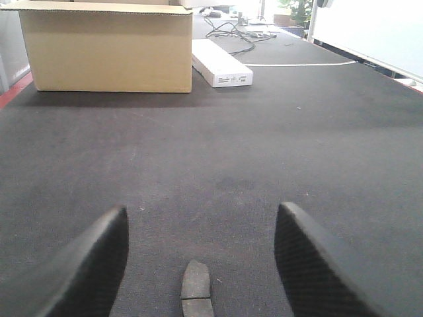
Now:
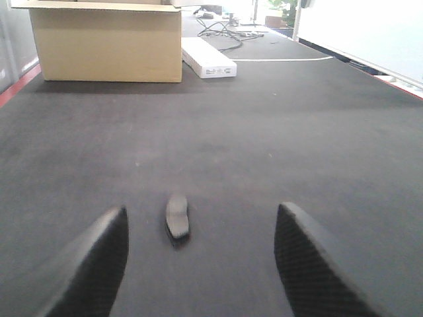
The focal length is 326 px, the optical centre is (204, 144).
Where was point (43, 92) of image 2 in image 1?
[34, 106]
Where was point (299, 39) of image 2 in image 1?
[315, 40]
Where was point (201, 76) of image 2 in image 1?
[213, 85]
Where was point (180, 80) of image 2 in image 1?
[189, 90]
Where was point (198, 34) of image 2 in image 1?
[206, 35]
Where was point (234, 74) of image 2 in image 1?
[250, 82]
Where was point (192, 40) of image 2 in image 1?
[201, 43]
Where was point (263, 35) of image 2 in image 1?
[275, 36]
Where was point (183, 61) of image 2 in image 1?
[192, 67]
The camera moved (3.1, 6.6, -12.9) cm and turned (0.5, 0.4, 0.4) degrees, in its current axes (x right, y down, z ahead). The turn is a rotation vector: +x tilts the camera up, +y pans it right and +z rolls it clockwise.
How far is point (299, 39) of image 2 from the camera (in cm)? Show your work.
Same point in image 1: (315, 40)
Lens distortion: small
With the camera's turn undone = (315, 40) rotated by (-0.5, -0.4, -0.4) degrees = (311, 43)
Parallax in x = 311 − 299 = 12 px
Pixels from centre = 311 − 204 = 107 px
Depth = (focal length × move right − pixels from centre × move ahead) ÷ parallax = (326 × 3.1 − 107 × (-12.9)) ÷ 12 = (1010.6 − (-1380.3)) ÷ 12 = 2390.9 ÷ 12 = 199.2 cm
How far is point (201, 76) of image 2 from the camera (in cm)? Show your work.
Same point in image 1: (213, 85)
Lens distortion: small
With the camera's turn undone = (213, 85) rotated by (-0.5, -0.4, -0.4) degrees = (210, 88)
Parallax in y = 88 − 76 = 12 px
Pixels from centre = 88 − 144 = -56 px
Depth = (focal length × move down − pixels from centre × move ahead) ÷ parallax = (326 × 6.6 − (-56) × (-12.9)) ÷ 12 = (2151.6 − 722.4) ÷ 12 = 1429.2 ÷ 12 = 119.1 cm
